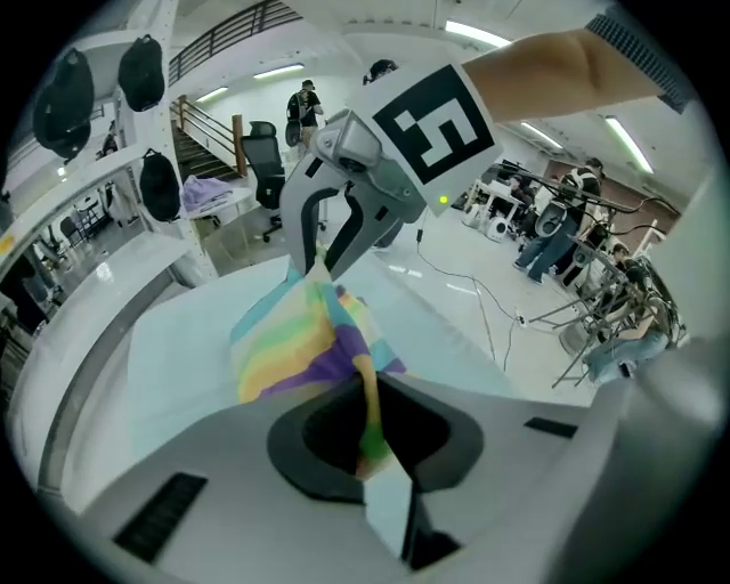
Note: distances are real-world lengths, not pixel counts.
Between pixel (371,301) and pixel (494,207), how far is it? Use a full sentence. A string stretched from pixel (494,207) to pixel (371,301) would measure 3.93 meters.
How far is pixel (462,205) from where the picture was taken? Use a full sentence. The distance between the lens and pixel (462,205) is 3.32 meters.
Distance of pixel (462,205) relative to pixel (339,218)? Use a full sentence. A straight line from pixel (339,218) to pixel (462,205) would be 2.95 meters long.
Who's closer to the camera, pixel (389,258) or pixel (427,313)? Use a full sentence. Depth-wise, of pixel (389,258) and pixel (427,313), the nearer is pixel (427,313).
